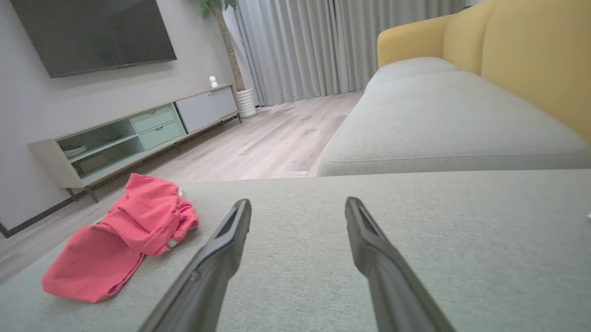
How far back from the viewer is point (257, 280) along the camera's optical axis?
224mm

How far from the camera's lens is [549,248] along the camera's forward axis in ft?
0.62

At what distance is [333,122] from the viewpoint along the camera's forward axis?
2184mm

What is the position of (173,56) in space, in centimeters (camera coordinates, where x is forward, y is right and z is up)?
(256.3, -129.2, 115.3)

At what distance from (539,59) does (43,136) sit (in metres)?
2.69

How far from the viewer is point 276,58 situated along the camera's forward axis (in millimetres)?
3723

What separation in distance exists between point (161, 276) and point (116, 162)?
2.04 meters

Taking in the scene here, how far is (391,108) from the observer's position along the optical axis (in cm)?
76.2

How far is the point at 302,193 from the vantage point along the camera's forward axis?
0.38 metres

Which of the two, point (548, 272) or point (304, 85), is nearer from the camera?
point (548, 272)

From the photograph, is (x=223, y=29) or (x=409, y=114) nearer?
(x=409, y=114)

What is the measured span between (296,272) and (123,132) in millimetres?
2283

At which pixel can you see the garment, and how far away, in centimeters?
(122, 239), 30.3 centimeters

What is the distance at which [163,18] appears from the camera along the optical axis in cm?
257.2

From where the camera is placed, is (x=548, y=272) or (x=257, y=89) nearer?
(x=548, y=272)

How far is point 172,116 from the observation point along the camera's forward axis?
2219mm

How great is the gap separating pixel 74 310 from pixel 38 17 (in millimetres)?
2338

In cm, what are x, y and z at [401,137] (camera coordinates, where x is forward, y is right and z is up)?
(56.6, 25.0, 6.8)
